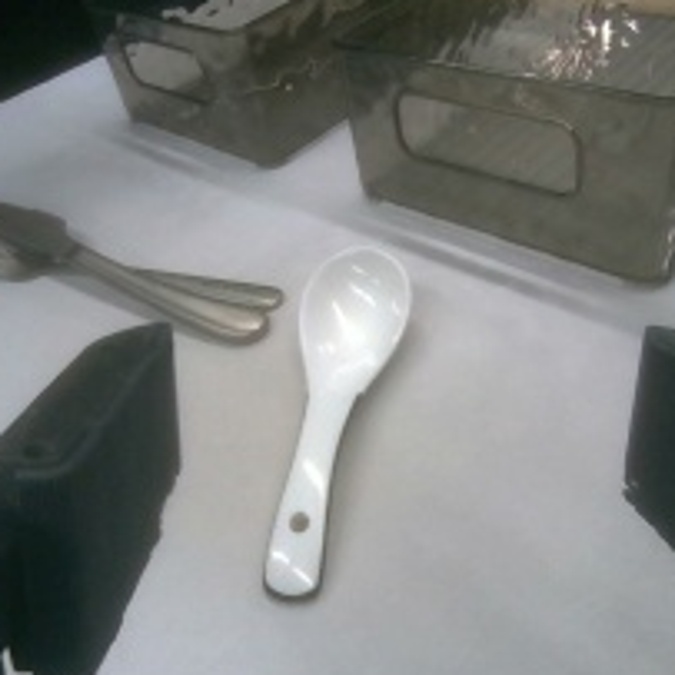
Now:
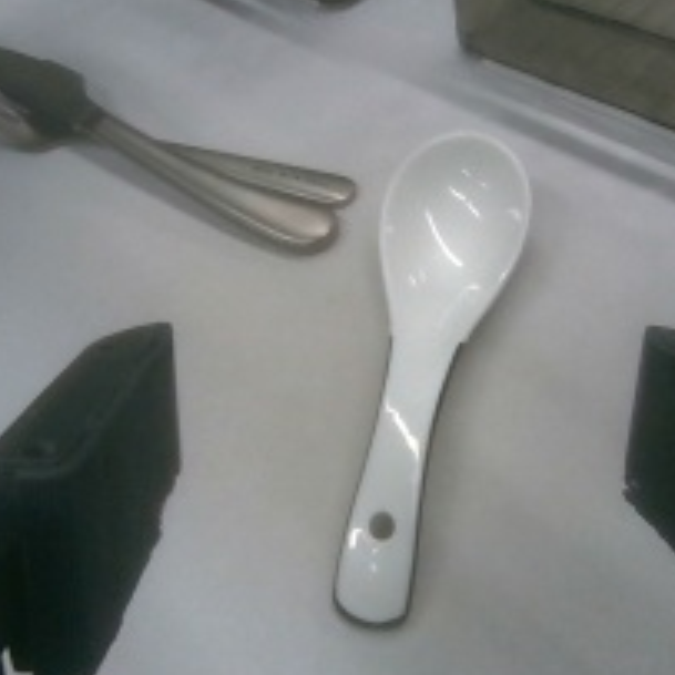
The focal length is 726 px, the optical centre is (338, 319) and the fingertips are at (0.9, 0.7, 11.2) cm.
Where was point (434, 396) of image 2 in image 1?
[339, 431]
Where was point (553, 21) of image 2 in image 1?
[430, 172]
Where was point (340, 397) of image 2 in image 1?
[268, 443]
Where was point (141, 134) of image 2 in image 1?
[112, 262]
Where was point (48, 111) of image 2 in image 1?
[33, 248]
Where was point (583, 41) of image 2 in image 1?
[453, 185]
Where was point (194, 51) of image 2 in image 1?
[156, 201]
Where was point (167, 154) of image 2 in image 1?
[134, 276]
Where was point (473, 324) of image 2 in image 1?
[370, 380]
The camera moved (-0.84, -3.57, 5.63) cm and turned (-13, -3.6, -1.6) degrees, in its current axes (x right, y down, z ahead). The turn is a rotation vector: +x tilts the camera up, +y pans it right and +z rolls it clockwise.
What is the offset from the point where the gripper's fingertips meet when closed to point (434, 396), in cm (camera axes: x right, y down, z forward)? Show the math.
Same point in image 1: (339, 431)
Lens distortion: small
Corrected for the turn = (339, 431) rotated by (13, 3.6, 1.6) degrees = (384, 266)
Shift in y = 266 - 396 = -130 px
Pixels from centre = 266 - 319 = -53 px
Depth = (focal length * move down - pixels from centre * move ahead) / shift = (726 * (-3.57) - (-53) * 5.63) / (-130) = (-2591.82 - (-298.39)) / (-130) = -2293.43 / (-130) = 17.6 cm
Right of the camera = (x - centre x) * depth / focal length = (434 - 338) * 17.6 / 726 = 2.3 cm
Down from the camera = (y - centre y) * depth / focal length = (396 - 319) * 17.6 / 726 = 1.9 cm
Offset = (right, down, depth) - fingertips = (2.3, 1.9, 17.6) - (0.9, 0.7, 11.2) = (1.4, 1.2, 6.4) cm
Between the fingers? no
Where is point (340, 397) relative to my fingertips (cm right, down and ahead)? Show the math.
Same point in image 1: (268, 443)
Lens distortion: small
Corrected for the turn = (268, 443) rotated by (13, 3.6, 1.6) degrees = (314, 276)
Shift in y = 276 - 397 = -121 px
Pixels from centre = 276 - 319 = -43 px
Depth = (focal length * move down - pixels from centre * move ahead) / shift = (726 * (-3.57) - (-43) * 5.63) / (-121) = (-2591.82 - (-242.09)) / (-121) = -2349.73 / (-121) = 19.4 cm
Right of the camera = (x - centre x) * depth / focal length = (340 - 338) * 19.4 / 726 = 0.1 cm
Down from the camera = (y - centre y) * depth / focal length = (397 - 319) * 19.4 / 726 = 2.1 cm
Offset = (right, down, depth) - fingertips = (0.1, 2.1, 19.4) - (0.9, 0.7, 11.2) = (-0.8, 1.4, 8.2) cm
Between the fingers? no
